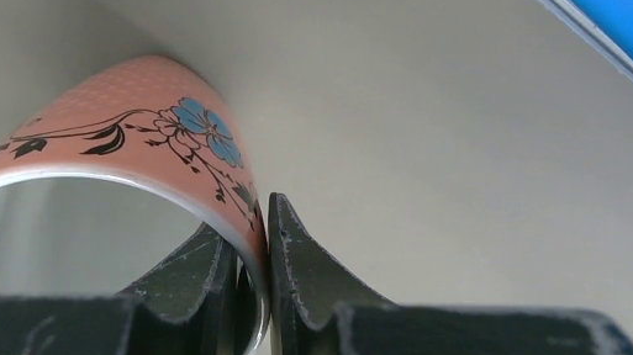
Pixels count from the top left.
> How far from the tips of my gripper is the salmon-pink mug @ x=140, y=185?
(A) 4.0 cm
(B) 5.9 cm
B
